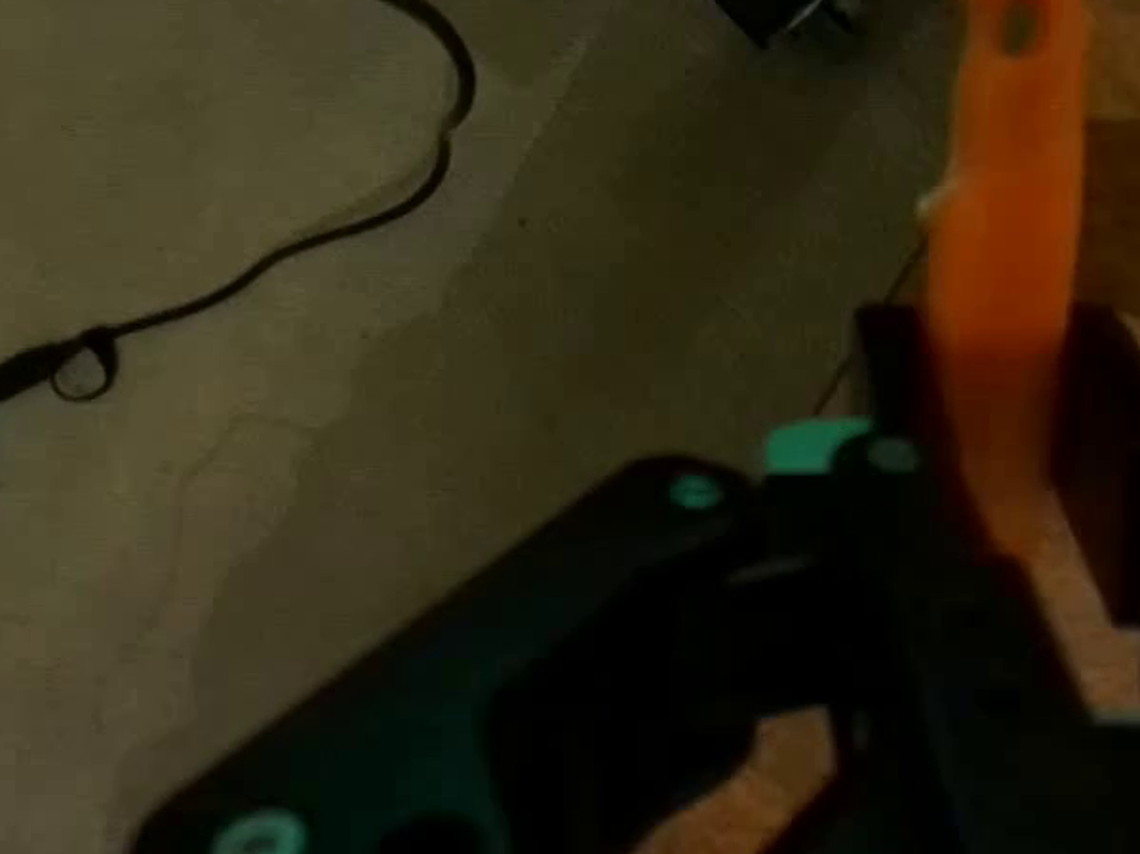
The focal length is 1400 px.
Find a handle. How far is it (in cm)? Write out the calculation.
Position in the image: (1013, 132)
Edge pixels: (927, 230), (1079, 245)
Size in pixels = sqrt((1079 - 927)**2 + (245 - 230)**2) = 153 px
Real size ~ 1.6 cm
Distance = focal length * real size / size in pixels = 1400 * 1.6 / 153 = 14.6 cm
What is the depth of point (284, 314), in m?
1.106
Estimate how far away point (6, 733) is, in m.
1.204
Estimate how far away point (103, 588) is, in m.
1.169
